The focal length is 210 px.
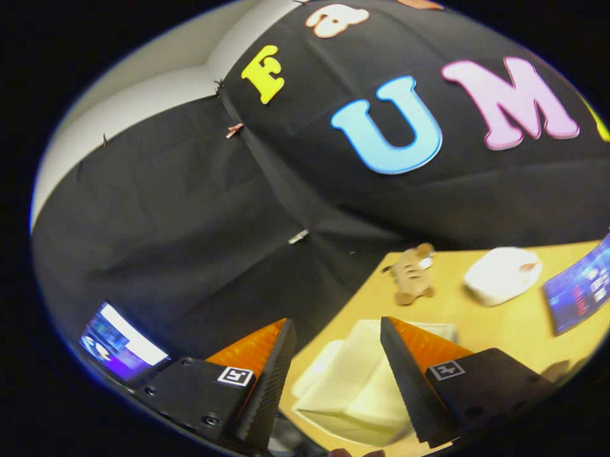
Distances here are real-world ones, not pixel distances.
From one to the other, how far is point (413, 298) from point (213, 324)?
835 mm

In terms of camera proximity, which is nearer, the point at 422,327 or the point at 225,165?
the point at 422,327

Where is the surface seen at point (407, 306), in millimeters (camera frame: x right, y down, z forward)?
(287, 259, 504)

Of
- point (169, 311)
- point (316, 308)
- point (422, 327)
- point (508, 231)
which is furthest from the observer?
point (316, 308)

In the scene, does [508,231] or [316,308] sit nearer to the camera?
[508,231]

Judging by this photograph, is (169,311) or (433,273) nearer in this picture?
(433,273)

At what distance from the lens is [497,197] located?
409 millimetres

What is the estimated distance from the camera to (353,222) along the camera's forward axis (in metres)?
0.930

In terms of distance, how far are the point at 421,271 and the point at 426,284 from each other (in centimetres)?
5.7

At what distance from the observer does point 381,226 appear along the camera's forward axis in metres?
0.840

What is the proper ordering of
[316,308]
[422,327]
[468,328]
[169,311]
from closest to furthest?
[422,327] < [468,328] < [169,311] < [316,308]

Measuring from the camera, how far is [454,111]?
360 millimetres

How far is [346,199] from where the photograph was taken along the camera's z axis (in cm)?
87.2

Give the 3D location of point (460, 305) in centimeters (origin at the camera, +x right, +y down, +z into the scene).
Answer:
(38.3, 22.3, 38.2)

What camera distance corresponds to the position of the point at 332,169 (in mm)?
811

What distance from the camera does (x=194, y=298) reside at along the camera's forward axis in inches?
31.20

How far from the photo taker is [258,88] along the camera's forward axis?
0.764 m

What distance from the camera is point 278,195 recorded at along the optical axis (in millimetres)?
1047

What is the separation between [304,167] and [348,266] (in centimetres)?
60.9

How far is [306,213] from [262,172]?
0.345 meters

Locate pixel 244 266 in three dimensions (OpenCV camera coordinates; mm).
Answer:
(-282, 195, 925)

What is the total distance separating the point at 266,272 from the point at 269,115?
85.0 centimetres

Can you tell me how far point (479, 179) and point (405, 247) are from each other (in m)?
0.477
